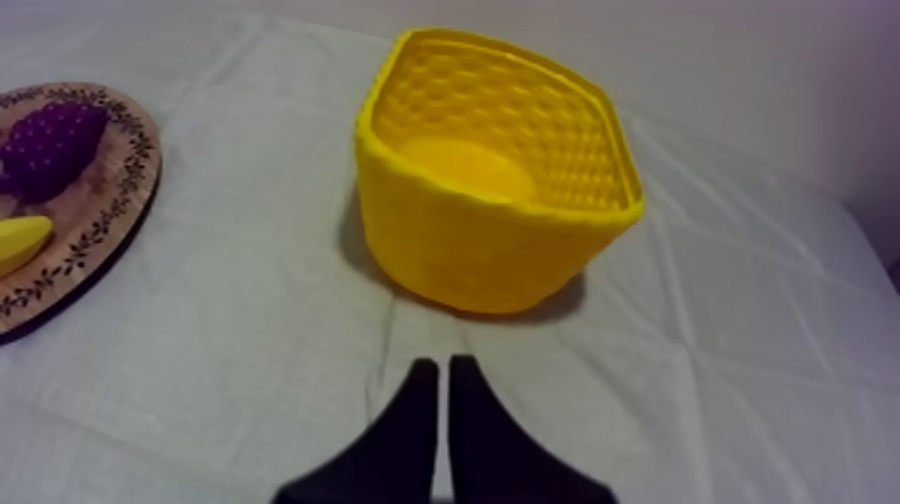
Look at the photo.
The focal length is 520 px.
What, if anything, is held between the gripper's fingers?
Nothing
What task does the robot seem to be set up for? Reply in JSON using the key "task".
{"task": "moving toy fruit between the plate and the basket"}
Could you tell me the width of the yellow basket seen at column 456, row 256 in m? Answer in JSON.
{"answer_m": 0.163}
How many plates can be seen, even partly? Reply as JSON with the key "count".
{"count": 1}
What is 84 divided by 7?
Twelve
